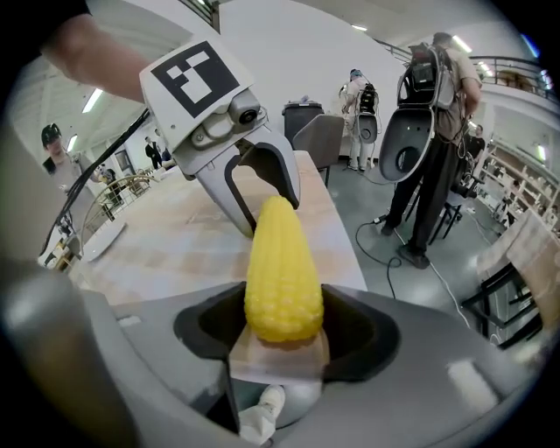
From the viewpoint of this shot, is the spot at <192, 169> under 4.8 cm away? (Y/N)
N
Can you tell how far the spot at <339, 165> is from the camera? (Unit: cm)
230.8 cm
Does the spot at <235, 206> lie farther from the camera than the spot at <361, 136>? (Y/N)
N
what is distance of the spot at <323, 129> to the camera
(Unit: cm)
75.3 cm
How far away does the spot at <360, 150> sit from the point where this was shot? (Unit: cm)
193.2 cm
